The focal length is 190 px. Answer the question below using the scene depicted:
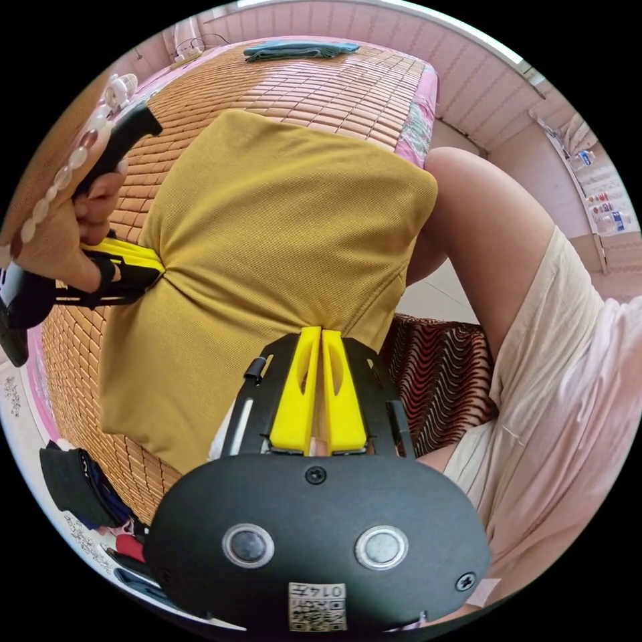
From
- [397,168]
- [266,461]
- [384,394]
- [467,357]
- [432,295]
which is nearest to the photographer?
[266,461]

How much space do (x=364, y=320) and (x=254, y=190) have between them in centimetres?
15.1

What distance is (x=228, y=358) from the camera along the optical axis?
0.15 meters

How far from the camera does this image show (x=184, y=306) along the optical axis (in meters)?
0.14

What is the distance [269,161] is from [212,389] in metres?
0.21

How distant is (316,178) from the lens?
0.13 m

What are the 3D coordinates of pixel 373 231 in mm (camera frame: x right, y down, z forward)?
(41, -80, 142)

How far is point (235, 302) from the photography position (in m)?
0.14

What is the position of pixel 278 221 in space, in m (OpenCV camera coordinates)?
(-0.037, -0.085, 0.135)

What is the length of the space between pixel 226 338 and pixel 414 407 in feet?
1.16

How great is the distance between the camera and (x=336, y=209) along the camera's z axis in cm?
13.7

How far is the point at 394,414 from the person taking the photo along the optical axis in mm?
70

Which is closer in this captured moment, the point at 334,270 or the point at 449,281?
the point at 334,270

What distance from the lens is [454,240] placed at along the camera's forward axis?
0.726 ft

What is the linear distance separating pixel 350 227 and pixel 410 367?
324mm

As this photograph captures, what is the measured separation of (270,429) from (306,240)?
0.433 feet

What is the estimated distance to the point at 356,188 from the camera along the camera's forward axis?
0.436 feet

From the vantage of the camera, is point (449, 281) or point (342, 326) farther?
point (449, 281)

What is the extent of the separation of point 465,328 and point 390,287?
0.19m

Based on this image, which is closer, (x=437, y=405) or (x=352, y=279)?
(x=352, y=279)

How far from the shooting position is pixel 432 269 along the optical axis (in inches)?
15.01

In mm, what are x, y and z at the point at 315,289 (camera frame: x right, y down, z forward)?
(-8, -31, 150)

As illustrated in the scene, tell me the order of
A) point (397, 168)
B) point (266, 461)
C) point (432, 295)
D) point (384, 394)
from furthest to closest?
point (432, 295) → point (397, 168) → point (384, 394) → point (266, 461)
